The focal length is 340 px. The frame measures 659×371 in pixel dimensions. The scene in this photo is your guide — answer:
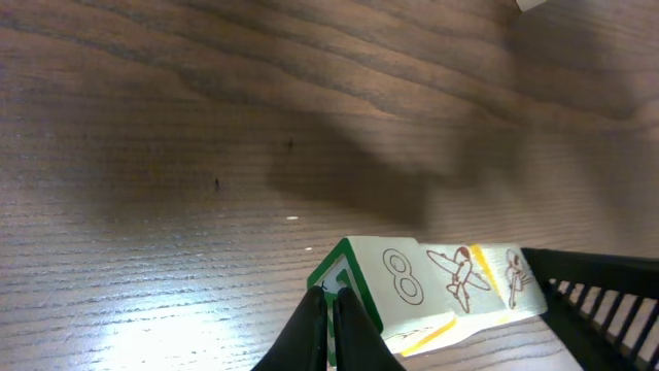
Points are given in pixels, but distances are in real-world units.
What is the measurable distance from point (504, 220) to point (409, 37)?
0.133 meters

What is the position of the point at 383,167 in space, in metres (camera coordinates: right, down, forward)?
(0.028, -0.010, 0.183)

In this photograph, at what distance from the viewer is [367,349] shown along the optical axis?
0.198 feet

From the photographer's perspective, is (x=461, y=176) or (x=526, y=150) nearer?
(x=461, y=176)

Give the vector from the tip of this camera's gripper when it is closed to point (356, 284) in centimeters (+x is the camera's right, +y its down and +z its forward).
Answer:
(0.9, -0.3, 0.9)

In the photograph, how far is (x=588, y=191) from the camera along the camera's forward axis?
262 millimetres

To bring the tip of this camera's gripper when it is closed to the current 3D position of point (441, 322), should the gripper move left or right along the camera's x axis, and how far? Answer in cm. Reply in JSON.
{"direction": "right", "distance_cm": 3.8}

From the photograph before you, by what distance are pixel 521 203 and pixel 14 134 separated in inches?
10.68

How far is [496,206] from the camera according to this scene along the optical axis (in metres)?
0.220

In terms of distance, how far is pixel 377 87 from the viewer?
180 mm

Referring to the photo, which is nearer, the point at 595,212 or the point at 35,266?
the point at 35,266

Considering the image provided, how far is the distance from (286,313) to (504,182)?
6.40 inches

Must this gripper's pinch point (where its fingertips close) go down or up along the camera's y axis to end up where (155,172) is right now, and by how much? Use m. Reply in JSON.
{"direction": "up", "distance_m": 0.039}

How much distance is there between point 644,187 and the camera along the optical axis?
0.971 feet

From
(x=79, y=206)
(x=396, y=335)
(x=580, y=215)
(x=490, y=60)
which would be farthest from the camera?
(x=580, y=215)

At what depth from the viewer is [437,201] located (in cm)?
19.9

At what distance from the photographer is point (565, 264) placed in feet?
0.422

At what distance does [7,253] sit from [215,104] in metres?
0.093

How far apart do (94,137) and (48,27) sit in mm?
42

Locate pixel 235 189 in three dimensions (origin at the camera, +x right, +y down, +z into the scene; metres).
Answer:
(-0.044, 0.001, 0.151)

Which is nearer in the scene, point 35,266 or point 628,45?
point 35,266

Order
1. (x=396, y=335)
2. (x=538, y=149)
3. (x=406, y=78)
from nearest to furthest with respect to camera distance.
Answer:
(x=396, y=335)
(x=406, y=78)
(x=538, y=149)

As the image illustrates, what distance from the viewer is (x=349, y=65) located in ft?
0.568

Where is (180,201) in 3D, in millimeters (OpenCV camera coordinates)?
(-65, 7, 142)

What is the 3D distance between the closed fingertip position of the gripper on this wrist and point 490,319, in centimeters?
7.0

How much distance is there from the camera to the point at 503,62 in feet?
0.718

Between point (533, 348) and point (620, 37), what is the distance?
259 millimetres
